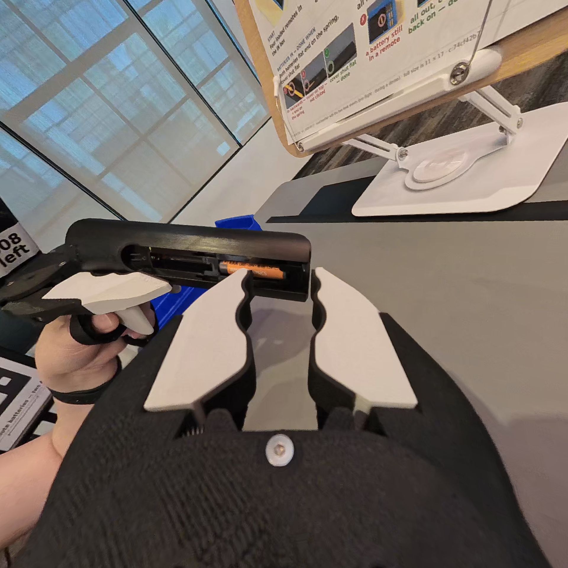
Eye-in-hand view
Which is the more faraway one, point (196, 426) or point (33, 403)?

Point (33, 403)

Report the depth value at point (452, 9). (in centimetres)

~16.0 cm

What is the Euclidean distance between point (16, 495) and point (185, 29), in centimetres?

~361.6 cm

